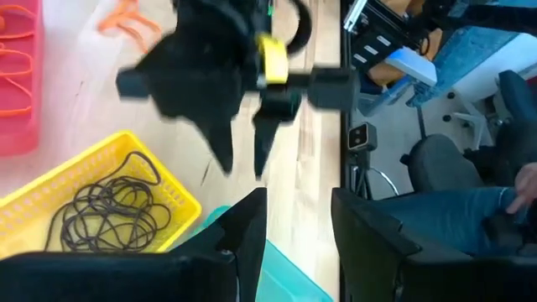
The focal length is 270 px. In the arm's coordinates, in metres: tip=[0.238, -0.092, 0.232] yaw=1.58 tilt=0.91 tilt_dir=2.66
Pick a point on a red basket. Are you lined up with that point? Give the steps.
Red basket: pixel (19, 145)
Spot straight below the gripper: (167, 248)
Gap right in the picture ≈ -0.145 m
Gap up in the picture ≈ 0.078 m
Picture right, in the arm's axes = (cos(yaw), sin(yaw)) = (cos(1.58), sin(1.58)) = (-0.009, 1.000)
Picture up, in the arm's axes = (-sin(yaw), cos(yaw)) = (-1.000, -0.009)
Move = gap right × picture right + gap up × picture up = -0.145 × (-0.009, 1.000) + 0.078 × (-1.000, -0.009) = (-0.077, -0.146) m
Goal = tip + move = (0.238, -0.092) + (-0.077, -0.146) = (0.161, -0.238) m
Distance to move = √((-0.077)² + (-0.146)²) = 0.165 m
Lined up (within 0.02 m)? 0.165 ≥ 0.02, so no
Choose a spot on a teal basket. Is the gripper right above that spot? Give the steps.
Teal basket: pixel (286, 285)
Spot straight below the gripper: (167, 248)
Gap right in the picture ≈ 0.155 m
Gap up in the picture ≈ -0.040 m
Picture right, in the arm's axes = (cos(yaw), sin(yaw)) = (cos(1.58), sin(1.58)) = (-0.009, 1.000)
Picture up, in the arm's axes = (-sin(yaw), cos(yaw)) = (-1.000, -0.009)
Move = gap right × picture right + gap up × picture up = 0.155 × (-0.009, 1.000) + (-0.040) × (-1.000, -0.009) = (0.039, 0.155) m
Goal = tip + move = (0.238, -0.092) + (0.039, 0.155) = (0.277, 0.063) m
Distance to move = √(0.039² + 0.155²) = 0.160 m
Lined up (within 0.02 m)? 0.160 ≥ 0.02, so no
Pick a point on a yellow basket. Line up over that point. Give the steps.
Yellow basket: pixel (28, 206)
Spot straight below the gripper: (167, 248)
Gap right in the picture ≈ -0.124 m
Gap up in the picture ≈ 0.025 m
Picture right, in the arm's axes = (cos(yaw), sin(yaw)) = (cos(1.58), sin(1.58)) = (-0.009, 1.000)
Picture up, in the arm's axes = (-sin(yaw), cos(yaw)) = (-1.000, -0.009)
Move = gap right × picture right + gap up × picture up = -0.124 × (-0.009, 1.000) + 0.025 × (-1.000, -0.009) = (-0.024, -0.124) m
Goal = tip + move = (0.238, -0.092) + (-0.024, -0.124) = (0.214, -0.216) m
Distance to move = √((-0.024)² + (-0.124)²) = 0.126 m
Lined up already (within 0.02 m)? 0.126 ≥ 0.02, so no
